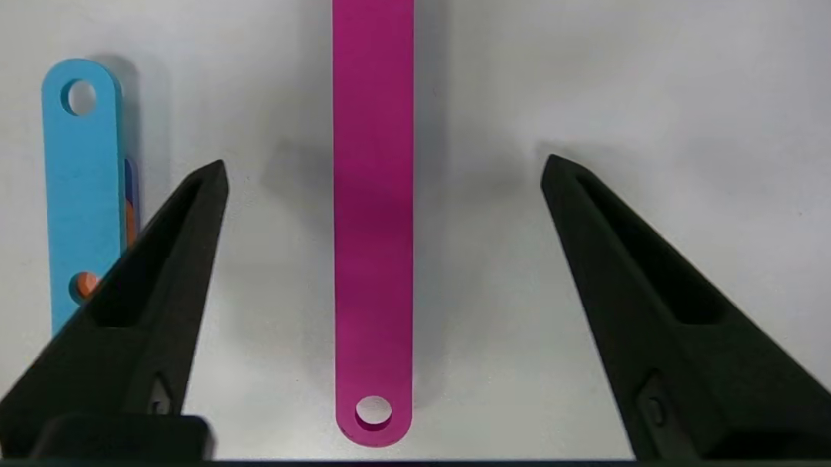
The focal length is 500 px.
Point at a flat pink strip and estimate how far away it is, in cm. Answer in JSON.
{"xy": [373, 182], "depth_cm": 12.3}
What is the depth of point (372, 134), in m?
0.123
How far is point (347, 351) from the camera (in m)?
0.127
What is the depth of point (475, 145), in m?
0.132
